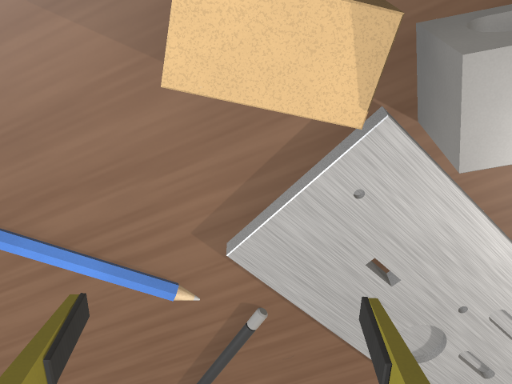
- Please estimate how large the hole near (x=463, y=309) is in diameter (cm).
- 0.5 centimetres
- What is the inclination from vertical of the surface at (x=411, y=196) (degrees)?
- 90 degrees
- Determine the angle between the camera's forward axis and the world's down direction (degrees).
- 31 degrees
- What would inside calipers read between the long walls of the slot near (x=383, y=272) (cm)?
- 0.6 centimetres
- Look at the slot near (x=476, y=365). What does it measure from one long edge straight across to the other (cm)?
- 0.8 centimetres
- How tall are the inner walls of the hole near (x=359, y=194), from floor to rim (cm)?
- 0.3 centimetres
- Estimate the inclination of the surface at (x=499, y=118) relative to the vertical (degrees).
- 90 degrees
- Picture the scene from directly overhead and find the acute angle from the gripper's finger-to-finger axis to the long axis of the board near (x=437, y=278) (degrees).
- 42 degrees
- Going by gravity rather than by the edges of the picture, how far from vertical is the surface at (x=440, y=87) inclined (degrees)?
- 0 degrees
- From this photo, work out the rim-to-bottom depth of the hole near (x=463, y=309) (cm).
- 0.4 centimetres
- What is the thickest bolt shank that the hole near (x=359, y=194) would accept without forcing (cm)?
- 0.5 centimetres
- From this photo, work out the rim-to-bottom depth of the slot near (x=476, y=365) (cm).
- 0.5 centimetres
